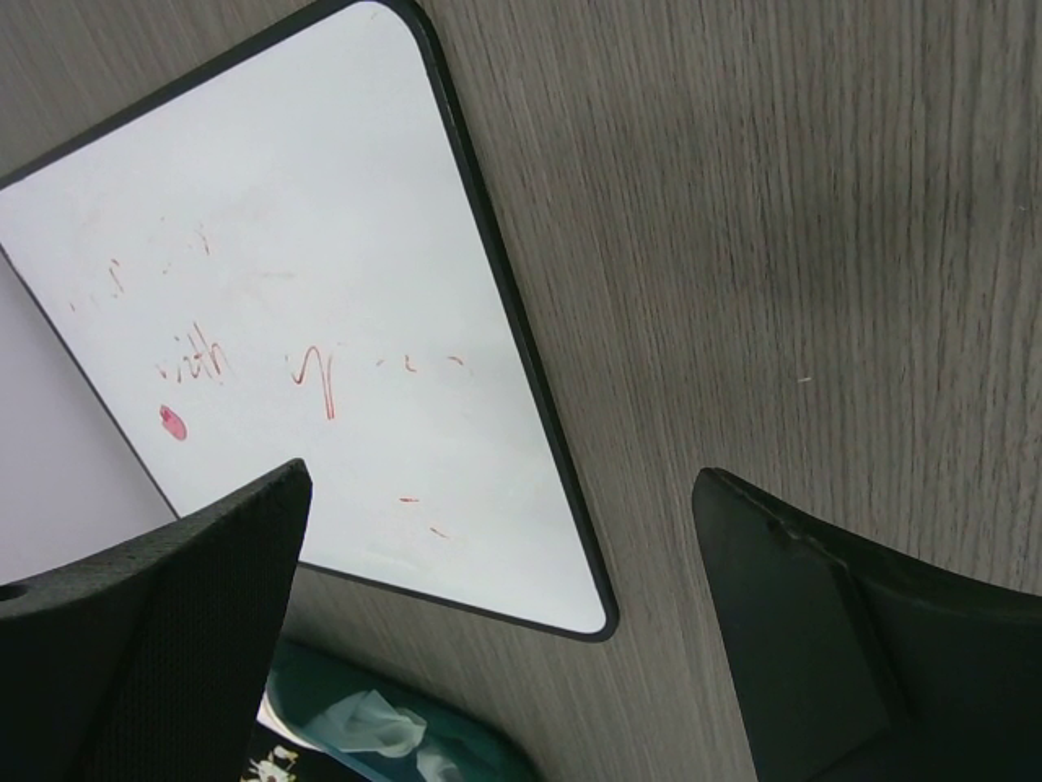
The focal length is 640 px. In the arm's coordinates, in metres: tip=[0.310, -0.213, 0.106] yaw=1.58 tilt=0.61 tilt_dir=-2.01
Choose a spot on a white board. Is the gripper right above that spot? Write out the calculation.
White board: pixel (254, 259)
Going straight down, the gripper lands at: (655, 313)
Offset right in the picture ≈ -0.195 m
Offset up in the picture ≈ -0.025 m, after correcting for the viewing angle (in raw pixels, the point is above the landing spot)
Picture right, in the arm's axes = (cos(yaw), sin(yaw)) = (cos(1.58), sin(1.58)) = (-0.009, 1.000)
Picture up, in the arm's axes = (-sin(yaw), cos(yaw)) = (-1.000, -0.009)
Move = offset right × picture right + offset up × picture up = -0.195 × (-0.009, 1.000) + (-0.025) × (-1.000, -0.009) = (0.027, -0.195) m
New position = tip + move = (0.310, -0.213) + (0.027, -0.195) = (0.337, -0.408) m
Length of the move = √(0.027² + (-0.195)²) = 0.197 m
Lined up (within 0.02 m)? 0.197 ≥ 0.02, so no
